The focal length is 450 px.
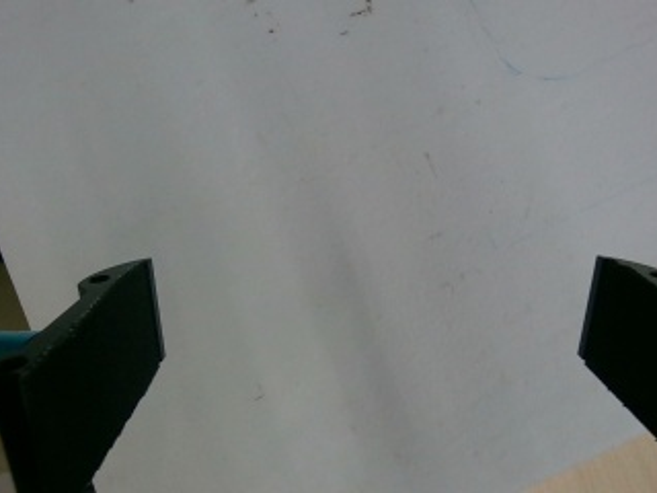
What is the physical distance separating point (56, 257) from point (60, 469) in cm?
21.4

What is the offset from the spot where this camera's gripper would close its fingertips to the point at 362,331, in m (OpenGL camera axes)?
(0.011, -0.040, -0.133)

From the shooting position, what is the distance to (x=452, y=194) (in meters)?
0.251

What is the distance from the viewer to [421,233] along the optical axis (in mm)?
249

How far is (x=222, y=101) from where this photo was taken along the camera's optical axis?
251 millimetres

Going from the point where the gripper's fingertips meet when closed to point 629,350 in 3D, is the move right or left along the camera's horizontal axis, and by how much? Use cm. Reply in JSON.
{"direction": "right", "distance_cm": 5.1}

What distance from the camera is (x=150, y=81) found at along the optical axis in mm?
251

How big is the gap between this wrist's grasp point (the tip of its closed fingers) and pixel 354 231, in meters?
0.137

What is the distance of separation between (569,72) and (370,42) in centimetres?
11.6

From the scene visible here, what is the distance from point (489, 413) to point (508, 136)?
15.4 cm

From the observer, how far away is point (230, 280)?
24.5 centimetres

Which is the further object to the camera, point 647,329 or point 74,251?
point 74,251

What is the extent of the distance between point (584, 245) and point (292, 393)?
0.596ft

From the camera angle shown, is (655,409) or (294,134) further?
(294,134)

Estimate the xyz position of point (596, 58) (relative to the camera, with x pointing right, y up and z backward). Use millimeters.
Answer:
(154, 108, -257)

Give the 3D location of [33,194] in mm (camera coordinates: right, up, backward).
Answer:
(-165, 29, -246)

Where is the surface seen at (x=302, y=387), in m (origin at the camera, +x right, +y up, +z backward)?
(-0.014, -0.076, -0.242)

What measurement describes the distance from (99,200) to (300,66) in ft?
0.445

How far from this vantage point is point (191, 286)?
0.802 ft

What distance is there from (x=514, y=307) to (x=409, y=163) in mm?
99

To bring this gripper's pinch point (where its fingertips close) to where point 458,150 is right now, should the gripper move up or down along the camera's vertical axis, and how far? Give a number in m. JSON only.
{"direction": "up", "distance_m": 0.060}

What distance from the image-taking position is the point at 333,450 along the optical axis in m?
0.241

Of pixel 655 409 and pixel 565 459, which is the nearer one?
pixel 655 409

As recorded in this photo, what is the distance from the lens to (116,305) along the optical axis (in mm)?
81

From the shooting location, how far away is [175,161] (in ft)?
0.815
